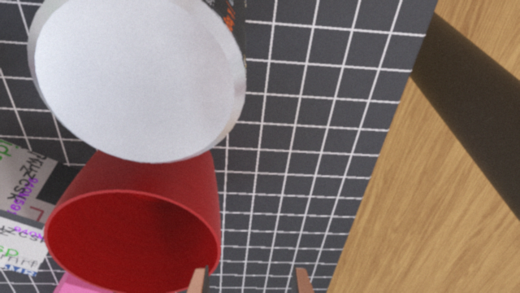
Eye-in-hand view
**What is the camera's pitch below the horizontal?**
about 52°

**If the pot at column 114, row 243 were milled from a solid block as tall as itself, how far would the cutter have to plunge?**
about 7.9cm

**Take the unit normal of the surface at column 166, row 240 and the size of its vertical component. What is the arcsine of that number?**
about 8°

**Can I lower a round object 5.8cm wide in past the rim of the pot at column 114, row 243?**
yes

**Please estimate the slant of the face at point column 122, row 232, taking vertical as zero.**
about 8°

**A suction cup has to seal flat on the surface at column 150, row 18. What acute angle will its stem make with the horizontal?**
about 90°

